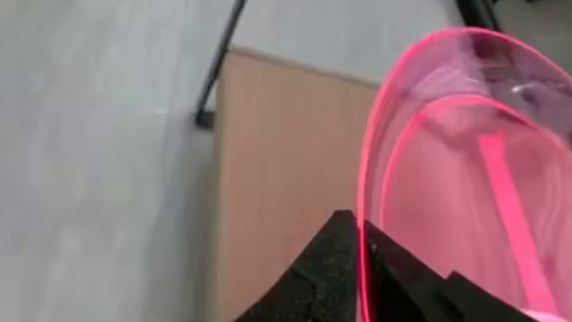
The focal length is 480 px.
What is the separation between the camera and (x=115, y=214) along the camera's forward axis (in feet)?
0.60

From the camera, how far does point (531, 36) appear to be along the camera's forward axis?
2.16m

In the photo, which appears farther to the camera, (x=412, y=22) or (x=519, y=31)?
(x=519, y=31)

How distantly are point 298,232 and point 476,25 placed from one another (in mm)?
277

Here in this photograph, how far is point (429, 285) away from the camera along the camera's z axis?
0.228 feet

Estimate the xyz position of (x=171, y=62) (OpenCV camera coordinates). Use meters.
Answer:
(-0.055, -0.048, 0.234)

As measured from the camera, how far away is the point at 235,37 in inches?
10.21

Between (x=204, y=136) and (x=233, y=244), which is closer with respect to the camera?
(x=233, y=244)

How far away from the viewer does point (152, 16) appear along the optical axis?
0.801 ft

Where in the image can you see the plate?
(524, 197)

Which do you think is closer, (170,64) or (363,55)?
(170,64)

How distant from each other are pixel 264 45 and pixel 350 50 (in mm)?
58

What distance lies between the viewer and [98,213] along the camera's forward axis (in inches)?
7.17

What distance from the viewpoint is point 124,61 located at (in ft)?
0.73

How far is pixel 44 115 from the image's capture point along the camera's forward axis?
195mm

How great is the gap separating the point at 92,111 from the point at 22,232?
5.8cm

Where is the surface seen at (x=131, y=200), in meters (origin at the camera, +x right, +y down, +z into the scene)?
(-0.060, 0.015, 0.190)

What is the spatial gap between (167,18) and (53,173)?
104mm
